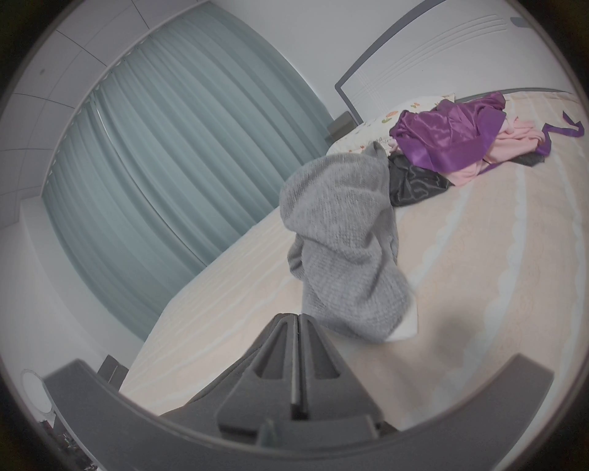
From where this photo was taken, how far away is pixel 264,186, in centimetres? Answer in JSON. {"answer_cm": 124.5}
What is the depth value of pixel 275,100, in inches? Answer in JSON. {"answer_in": 43.1}
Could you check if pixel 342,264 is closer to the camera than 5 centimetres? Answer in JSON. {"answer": false}
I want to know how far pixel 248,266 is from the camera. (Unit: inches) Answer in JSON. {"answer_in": 17.2}
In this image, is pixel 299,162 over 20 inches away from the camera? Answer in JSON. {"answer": true}
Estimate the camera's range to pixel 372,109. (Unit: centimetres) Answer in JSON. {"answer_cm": 84.7}
